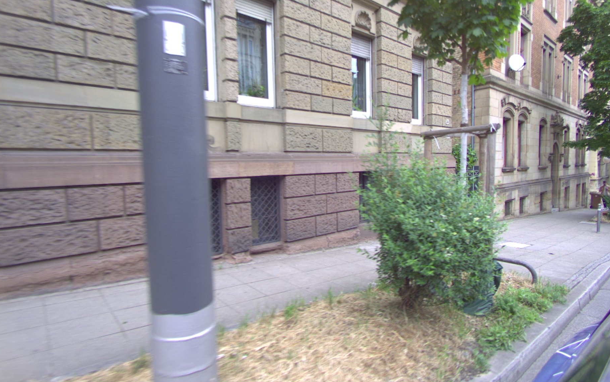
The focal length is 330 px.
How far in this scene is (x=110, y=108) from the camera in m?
4.05

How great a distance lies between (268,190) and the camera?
5.78 meters

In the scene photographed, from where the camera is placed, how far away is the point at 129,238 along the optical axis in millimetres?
4157

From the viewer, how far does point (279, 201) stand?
5994 millimetres

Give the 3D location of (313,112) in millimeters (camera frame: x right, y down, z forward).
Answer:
(161, -1428, 6210)

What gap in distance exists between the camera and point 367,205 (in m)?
2.92

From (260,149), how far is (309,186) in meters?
1.16

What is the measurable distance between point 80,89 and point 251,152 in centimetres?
240

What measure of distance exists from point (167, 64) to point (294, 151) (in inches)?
172

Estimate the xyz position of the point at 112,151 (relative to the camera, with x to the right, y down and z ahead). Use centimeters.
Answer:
(-239, -48, 409)

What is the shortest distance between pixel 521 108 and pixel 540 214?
483 cm

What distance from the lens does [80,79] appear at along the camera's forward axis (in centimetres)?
375

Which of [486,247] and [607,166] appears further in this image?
[607,166]

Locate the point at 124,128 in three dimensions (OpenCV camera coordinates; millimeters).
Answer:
(-2275, -752, 4134)

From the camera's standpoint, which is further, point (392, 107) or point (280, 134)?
point (280, 134)

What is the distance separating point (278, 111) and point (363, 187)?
10.1 ft

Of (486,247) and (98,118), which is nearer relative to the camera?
(98,118)

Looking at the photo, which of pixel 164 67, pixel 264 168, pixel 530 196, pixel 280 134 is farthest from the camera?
pixel 530 196

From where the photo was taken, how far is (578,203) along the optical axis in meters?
20.5

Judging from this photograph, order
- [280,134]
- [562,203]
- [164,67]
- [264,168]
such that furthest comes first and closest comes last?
1. [562,203]
2. [280,134]
3. [264,168]
4. [164,67]

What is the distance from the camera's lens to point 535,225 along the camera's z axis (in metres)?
11.5

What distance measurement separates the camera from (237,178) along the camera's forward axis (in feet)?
17.0

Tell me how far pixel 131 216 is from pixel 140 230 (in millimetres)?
208
